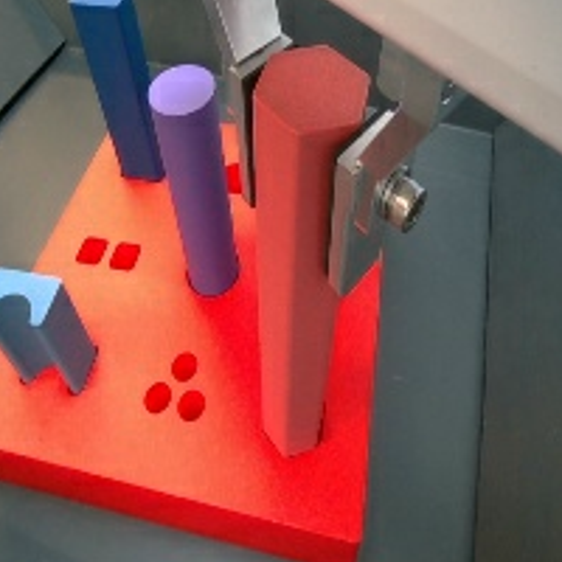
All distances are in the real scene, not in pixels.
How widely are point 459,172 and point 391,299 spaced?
0.13 meters

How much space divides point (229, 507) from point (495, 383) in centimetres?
18.2

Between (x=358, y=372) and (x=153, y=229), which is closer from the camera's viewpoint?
(x=358, y=372)

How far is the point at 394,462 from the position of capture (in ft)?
0.89

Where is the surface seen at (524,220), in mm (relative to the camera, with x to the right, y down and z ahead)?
(185, -34, 330)

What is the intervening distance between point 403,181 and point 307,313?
0.06 meters

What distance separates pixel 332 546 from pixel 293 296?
113 mm

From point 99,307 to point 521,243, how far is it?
0.30 meters

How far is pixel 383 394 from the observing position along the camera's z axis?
0.29 meters

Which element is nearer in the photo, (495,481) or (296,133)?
(296,133)

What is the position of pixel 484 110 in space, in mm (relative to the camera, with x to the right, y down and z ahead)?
(193, -121, 417)

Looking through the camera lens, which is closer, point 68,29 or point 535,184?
point 535,184

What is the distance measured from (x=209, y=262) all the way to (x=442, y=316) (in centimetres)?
17.7

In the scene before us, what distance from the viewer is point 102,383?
9.88 inches

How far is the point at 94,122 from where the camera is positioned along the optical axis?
1.509ft

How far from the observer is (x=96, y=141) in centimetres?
44.4

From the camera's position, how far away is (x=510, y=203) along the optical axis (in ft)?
1.16

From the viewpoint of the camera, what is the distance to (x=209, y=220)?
0.24 m

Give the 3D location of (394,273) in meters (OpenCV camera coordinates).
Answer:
(0.090, -0.004, 0.345)

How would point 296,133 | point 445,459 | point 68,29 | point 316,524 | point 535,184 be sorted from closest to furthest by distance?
point 296,133 → point 316,524 → point 445,459 → point 535,184 → point 68,29

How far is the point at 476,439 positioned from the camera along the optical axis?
0.906 ft

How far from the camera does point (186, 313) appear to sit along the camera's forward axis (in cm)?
27.3

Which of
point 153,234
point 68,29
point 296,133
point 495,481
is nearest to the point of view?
point 296,133
